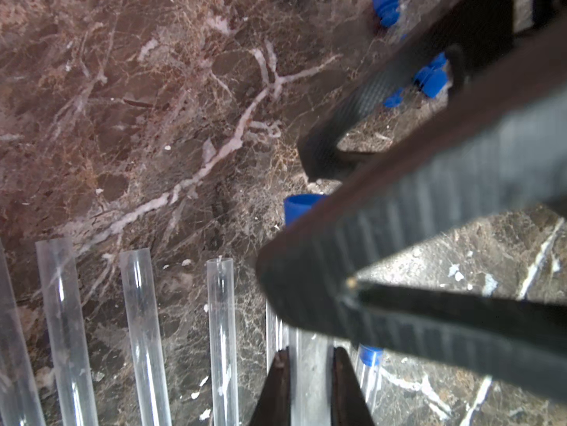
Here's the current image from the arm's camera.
Question: Work out how far point (221, 162) is from the loose stoppers at (387, 4).
Answer: 14 cm

Question: Guess how far the loose stoppers at (387, 4) is from the lens.
Answer: 16 cm

Question: I'd like to know the distance between point (23, 215) and point (11, 58).
Answer: 9 cm

Question: What distance is there between point (227, 188) and point (192, 307)?
Answer: 7 cm

Question: Measure the straight-line distance from point (326, 47) to point (223, 139).
Answer: 9 cm

Question: depth of point (11, 58)
Answer: 17 cm

Question: How far from the camera would you say point (192, 307) is?
Answer: 17 cm

